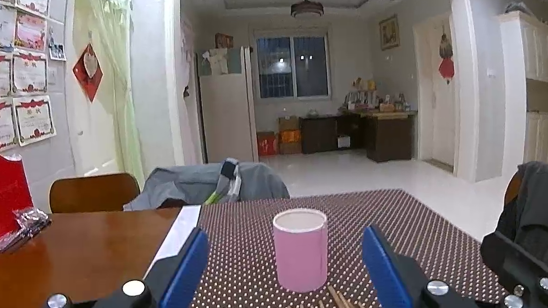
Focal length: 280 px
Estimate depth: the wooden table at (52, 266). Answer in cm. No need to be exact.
approximately 42 cm
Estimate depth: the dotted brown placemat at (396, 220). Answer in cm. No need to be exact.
approximately 60 cm
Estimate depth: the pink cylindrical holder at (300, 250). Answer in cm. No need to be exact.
approximately 37 cm
